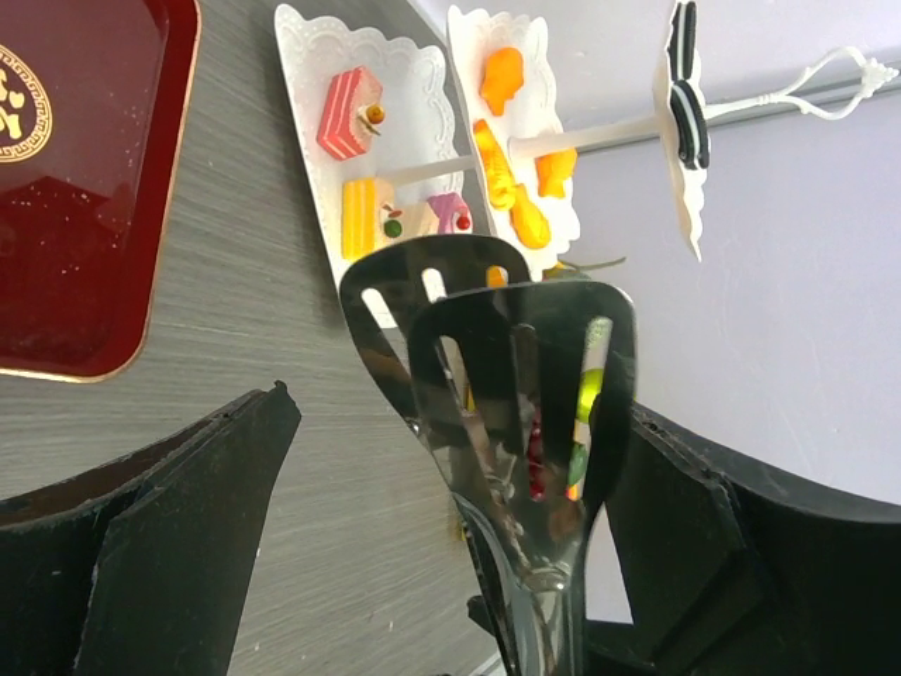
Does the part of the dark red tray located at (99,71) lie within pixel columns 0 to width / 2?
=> yes
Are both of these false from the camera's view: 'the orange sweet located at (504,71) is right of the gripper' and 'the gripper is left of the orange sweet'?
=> no
